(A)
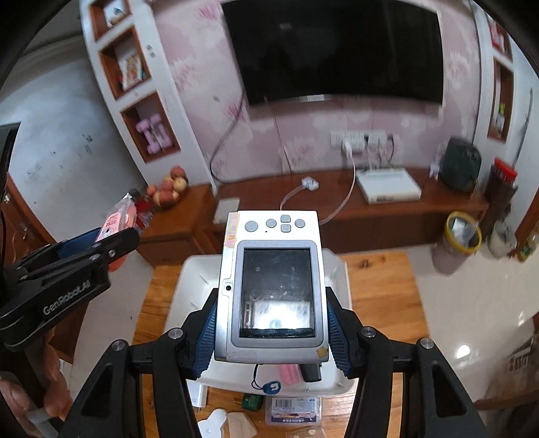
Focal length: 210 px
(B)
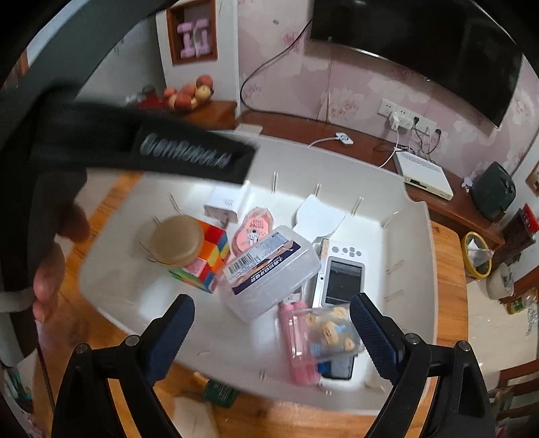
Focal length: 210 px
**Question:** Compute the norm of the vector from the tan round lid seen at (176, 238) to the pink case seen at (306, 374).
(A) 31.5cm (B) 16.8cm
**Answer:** (B)

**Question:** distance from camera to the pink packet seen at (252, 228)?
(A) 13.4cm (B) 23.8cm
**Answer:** (B)

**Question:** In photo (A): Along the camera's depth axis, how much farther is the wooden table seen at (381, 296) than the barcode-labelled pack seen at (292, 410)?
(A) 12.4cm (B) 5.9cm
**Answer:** (A)

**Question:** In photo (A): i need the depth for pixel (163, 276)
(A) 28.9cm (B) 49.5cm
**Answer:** (B)

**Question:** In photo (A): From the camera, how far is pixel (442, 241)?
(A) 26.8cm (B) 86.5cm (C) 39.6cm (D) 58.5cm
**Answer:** (B)

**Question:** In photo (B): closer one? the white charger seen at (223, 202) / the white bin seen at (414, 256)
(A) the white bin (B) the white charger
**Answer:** (A)

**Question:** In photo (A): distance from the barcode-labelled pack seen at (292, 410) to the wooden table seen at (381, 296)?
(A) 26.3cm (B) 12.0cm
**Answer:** (A)

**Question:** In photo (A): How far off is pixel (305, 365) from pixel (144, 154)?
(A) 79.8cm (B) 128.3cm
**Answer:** (B)

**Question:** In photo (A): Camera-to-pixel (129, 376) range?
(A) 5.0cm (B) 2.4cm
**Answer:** (A)

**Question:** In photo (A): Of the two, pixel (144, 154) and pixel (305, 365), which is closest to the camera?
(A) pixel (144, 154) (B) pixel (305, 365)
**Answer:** (B)

